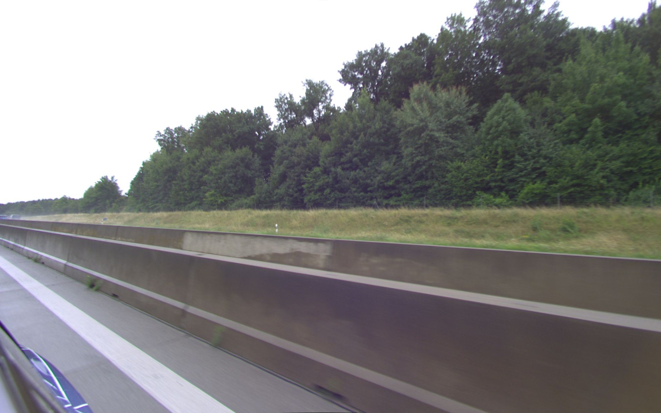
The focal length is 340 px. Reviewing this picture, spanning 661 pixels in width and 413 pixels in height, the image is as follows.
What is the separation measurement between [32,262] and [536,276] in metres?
13.3

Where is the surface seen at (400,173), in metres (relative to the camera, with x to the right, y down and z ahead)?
(8.98, -3.69, 41.10)

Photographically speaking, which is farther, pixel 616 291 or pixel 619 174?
pixel 619 174

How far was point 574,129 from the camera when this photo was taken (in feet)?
106

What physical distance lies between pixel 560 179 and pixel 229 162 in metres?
56.3

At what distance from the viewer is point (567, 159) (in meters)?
30.2

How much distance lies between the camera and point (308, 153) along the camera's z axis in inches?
2171

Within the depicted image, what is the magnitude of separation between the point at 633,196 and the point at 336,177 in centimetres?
3139

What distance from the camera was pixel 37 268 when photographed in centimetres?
946

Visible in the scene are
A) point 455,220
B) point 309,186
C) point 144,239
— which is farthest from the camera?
point 309,186

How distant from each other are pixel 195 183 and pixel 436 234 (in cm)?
6051

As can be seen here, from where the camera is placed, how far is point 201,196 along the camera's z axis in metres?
72.1

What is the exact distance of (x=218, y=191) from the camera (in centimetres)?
6839

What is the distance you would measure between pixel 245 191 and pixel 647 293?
7150 cm

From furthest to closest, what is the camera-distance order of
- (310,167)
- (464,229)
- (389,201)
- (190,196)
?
(190,196) → (310,167) → (389,201) → (464,229)

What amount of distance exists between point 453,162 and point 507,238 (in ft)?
54.5

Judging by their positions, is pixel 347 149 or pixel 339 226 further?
pixel 347 149

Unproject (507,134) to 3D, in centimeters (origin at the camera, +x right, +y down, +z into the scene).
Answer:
(1820, -693, 3431)

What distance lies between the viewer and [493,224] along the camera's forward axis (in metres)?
25.1

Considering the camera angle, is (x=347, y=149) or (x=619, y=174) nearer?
(x=619, y=174)

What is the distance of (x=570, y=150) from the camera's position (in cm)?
3002

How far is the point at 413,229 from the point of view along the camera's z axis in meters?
28.2

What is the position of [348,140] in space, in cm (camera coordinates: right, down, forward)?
(321, -863, 4738)
